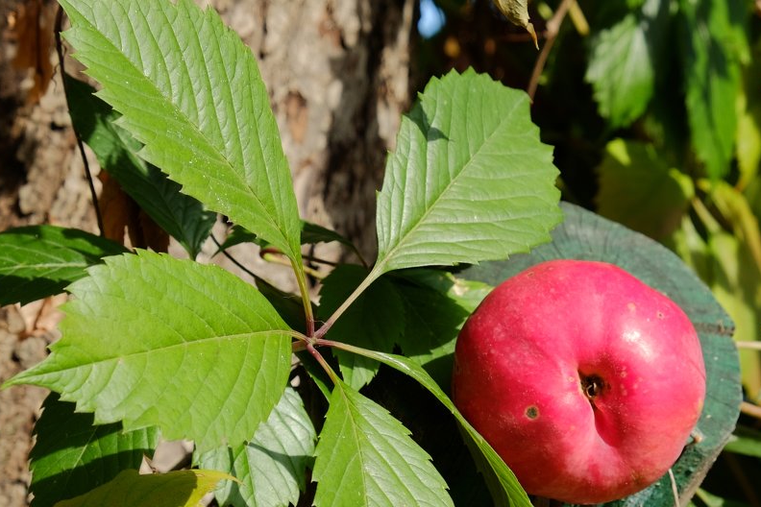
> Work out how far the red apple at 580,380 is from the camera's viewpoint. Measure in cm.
Depth: 39.6 centimetres.
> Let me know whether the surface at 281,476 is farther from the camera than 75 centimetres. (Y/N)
N
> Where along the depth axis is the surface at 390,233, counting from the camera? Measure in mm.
I'd estimate 400 millimetres.
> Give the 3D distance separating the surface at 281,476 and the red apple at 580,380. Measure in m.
About 0.093 metres apart.
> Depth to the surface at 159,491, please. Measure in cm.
Depth: 35.4 centimetres.
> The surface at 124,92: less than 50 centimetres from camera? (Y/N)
Y
